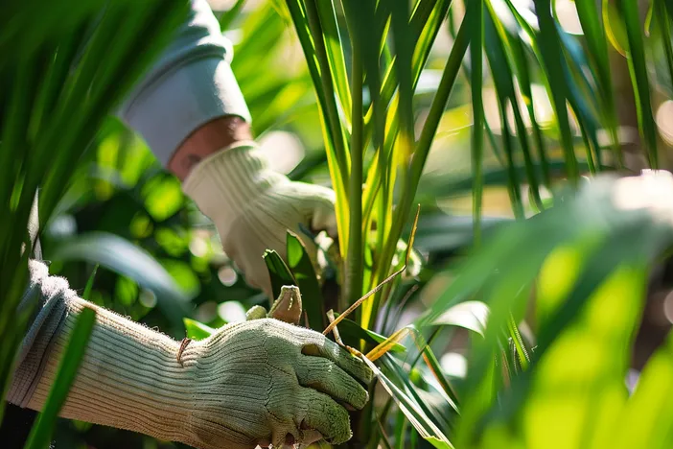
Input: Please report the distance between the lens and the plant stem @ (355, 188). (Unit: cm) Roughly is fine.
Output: 87 centimeters
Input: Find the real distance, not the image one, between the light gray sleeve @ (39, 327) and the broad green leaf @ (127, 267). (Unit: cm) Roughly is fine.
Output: 18 centimeters
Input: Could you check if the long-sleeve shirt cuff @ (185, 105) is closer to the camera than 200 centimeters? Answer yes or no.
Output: Yes
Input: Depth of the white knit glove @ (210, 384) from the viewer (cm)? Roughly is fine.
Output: 83 centimeters
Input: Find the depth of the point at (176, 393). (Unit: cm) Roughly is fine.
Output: 83 centimeters
